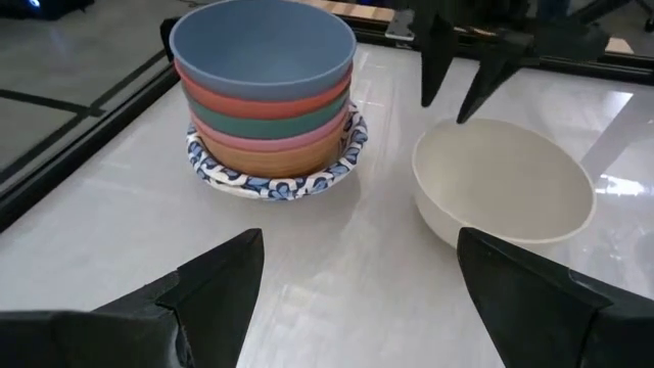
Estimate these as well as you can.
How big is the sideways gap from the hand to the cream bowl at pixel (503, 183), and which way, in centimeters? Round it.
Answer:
Roughly 18 cm right for the cream bowl at pixel (503, 183).
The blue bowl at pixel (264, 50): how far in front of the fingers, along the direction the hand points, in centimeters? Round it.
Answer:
28 cm ahead.
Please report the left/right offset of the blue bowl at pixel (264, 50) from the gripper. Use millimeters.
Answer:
Just about 80 mm left.
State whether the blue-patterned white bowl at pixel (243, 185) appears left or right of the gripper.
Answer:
left
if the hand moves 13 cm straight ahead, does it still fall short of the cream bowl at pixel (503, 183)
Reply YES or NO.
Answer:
YES
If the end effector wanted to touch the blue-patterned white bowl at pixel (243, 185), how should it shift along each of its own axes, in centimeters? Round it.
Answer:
The hand-frame displacement from the fingertips to the blue-patterned white bowl at pixel (243, 185) is 9 cm left, 5 cm down and 19 cm forward.
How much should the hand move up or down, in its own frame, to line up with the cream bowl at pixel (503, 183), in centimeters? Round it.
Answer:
The gripper's vertical error to the cream bowl at pixel (503, 183), expressed in its own frame, is 7 cm down.
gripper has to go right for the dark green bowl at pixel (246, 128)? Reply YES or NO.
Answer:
NO
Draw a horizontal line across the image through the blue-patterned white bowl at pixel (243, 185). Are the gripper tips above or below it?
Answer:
In the image, the gripper tips are below the blue-patterned white bowl at pixel (243, 185).
